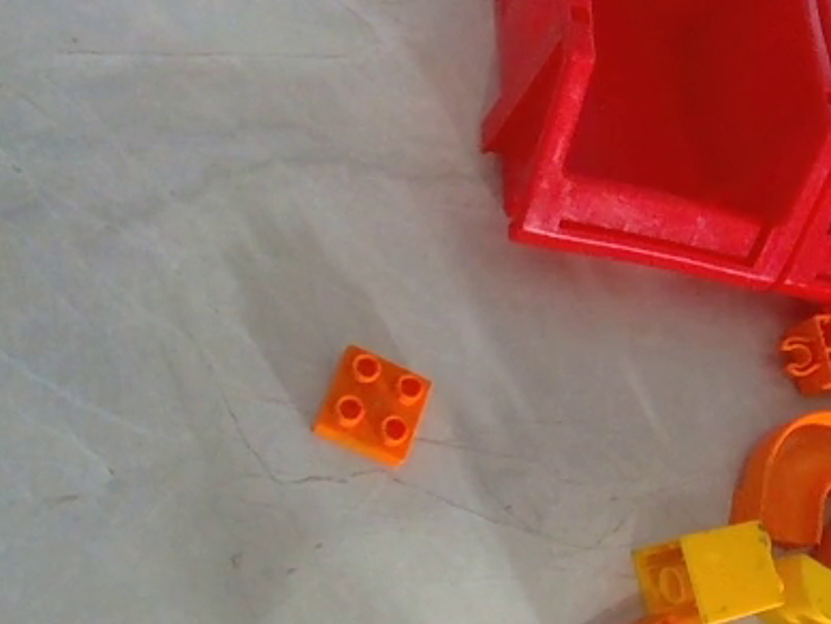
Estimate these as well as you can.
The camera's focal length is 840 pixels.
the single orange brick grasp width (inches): 1.2
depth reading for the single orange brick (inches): 11.0
